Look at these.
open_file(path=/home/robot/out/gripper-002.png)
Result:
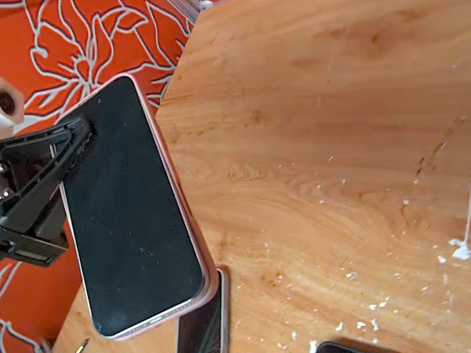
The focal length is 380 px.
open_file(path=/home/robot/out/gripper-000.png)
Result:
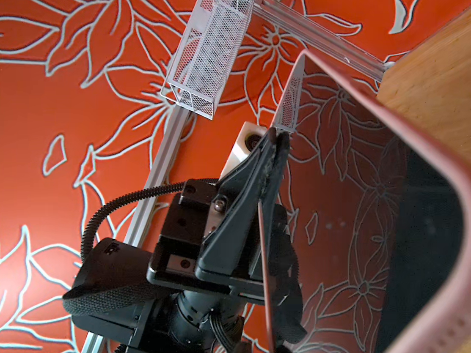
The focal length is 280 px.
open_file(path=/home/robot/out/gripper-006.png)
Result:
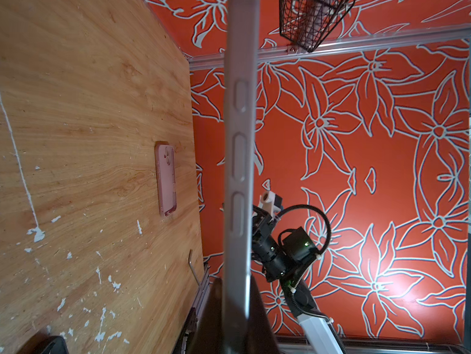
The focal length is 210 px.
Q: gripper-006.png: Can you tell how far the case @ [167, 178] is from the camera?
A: 18.6 inches
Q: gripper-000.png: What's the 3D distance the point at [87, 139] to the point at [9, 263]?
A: 11.0 inches
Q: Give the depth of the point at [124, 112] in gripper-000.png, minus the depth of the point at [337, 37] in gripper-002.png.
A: 7.0 inches
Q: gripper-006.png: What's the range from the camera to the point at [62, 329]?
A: 8.5 inches
